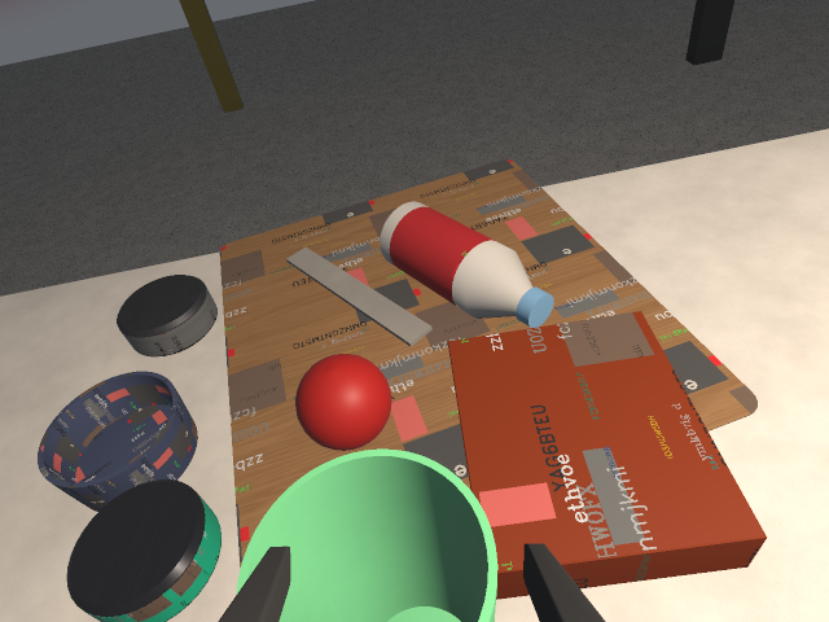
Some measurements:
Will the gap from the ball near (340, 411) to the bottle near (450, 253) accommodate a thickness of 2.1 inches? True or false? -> true
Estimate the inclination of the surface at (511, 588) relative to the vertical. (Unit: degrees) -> 0
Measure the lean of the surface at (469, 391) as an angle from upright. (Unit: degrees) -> 90
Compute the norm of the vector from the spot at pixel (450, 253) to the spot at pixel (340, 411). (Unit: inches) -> 6.6
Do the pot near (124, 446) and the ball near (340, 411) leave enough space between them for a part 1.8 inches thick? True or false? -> true
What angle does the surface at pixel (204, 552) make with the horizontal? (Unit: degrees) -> 89
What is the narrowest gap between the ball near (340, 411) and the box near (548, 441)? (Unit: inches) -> 1.8
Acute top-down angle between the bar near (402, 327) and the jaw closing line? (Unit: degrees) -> 48
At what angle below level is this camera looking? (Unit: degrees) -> 42
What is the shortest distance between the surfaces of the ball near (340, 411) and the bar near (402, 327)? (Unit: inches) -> 2.4
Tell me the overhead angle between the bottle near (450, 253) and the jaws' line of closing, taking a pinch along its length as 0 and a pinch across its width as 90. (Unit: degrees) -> 51
